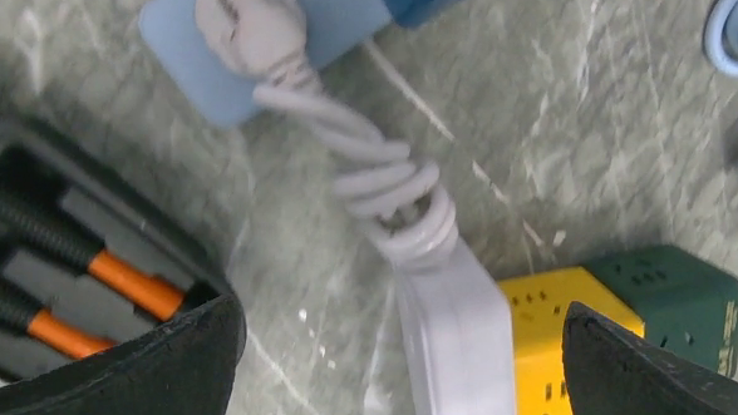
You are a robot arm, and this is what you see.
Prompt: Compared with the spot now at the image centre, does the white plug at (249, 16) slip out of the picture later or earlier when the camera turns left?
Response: later

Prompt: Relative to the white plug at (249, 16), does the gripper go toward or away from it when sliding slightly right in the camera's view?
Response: away from

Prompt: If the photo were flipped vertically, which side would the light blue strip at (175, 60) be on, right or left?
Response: left

